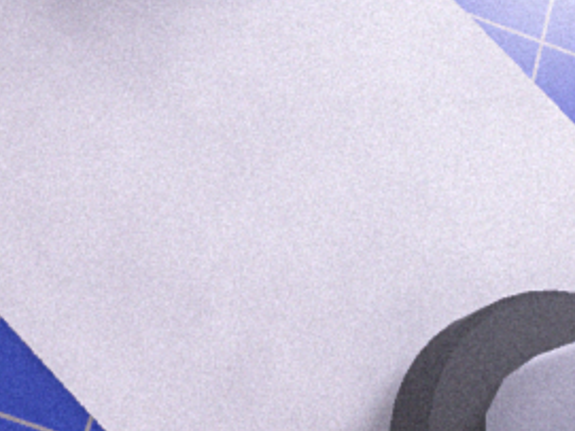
The distance from the camera to pixel (529,147) is 24.3 in.
Pixel (508,281) is at a depth of 23.5 in.
The camera sees pixel (132,28) at a depth of 22.8 in.
Taking depth into account, pixel (136,79) and pixel (529,147) are 6.9 in apart.
Between pixel (132,28) and pixel (404,412), the distance is 7.6 in.
Pixel (508,281) lies at a distance from pixel (448,102) of about 3.2 in.
Seen from the camera, pixel (527,351) lies at a depth of 21.7 in.
